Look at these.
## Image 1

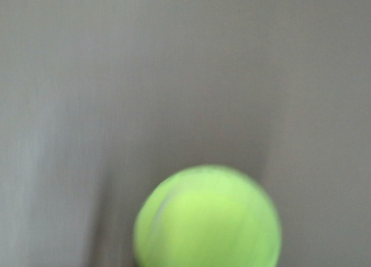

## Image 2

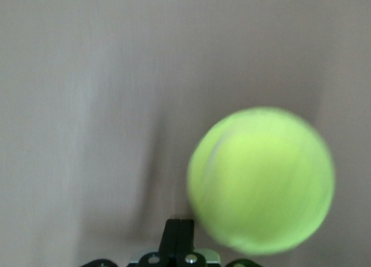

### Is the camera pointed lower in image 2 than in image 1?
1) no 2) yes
2) yes

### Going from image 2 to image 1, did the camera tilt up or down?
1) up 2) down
1) up

